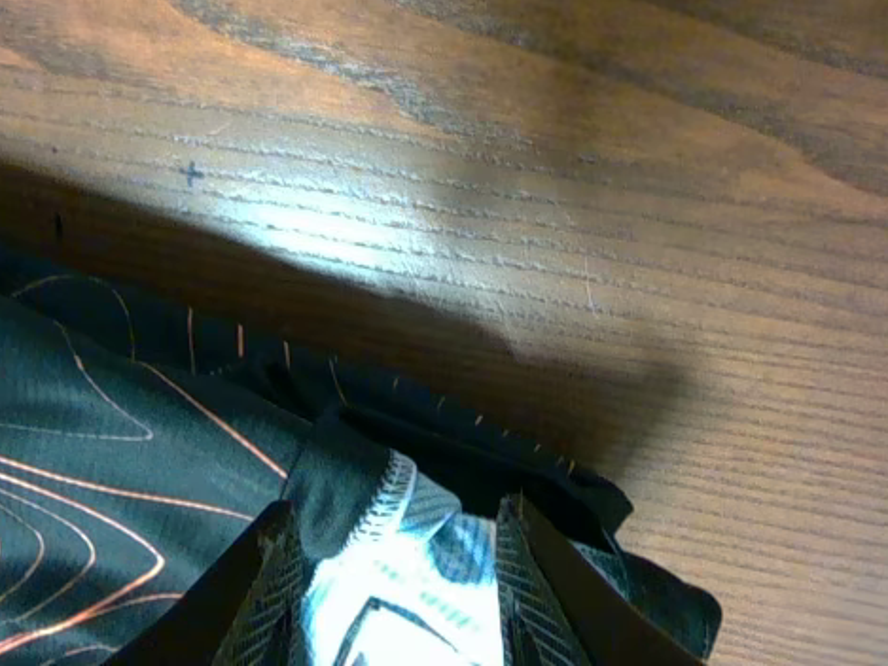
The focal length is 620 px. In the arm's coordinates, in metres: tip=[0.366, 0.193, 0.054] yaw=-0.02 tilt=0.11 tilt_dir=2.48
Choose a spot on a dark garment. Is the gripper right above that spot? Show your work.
Dark garment: at (55, 430)
Going straight down, the gripper lands at: (407, 443)
Offset right in the picture ≈ -0.075 m
Offset up in the picture ≈ -0.002 m
Picture right, in the arm's axes = (cos(yaw), sin(yaw)) = (cos(-0.02), sin(-0.02)) = (1.000, -0.020)
Picture up, in the arm's axes = (-sin(yaw), cos(yaw)) = (0.020, 1.000)
Move = offset right · picture right + offset up · picture up = -0.075 · (1.000, -0.020) + (-0.002) · (0.020, 1.000) = (-0.075, -0.001) m
Goal = tip + move = (0.366, 0.193) + (-0.075, -0.001) = (0.291, 0.192) m
Distance to move = √((-0.075)² + (-0.001)²) = 0.075 m
Lined up (within 0.02 m)? 0.075 ≥ 0.02, so no
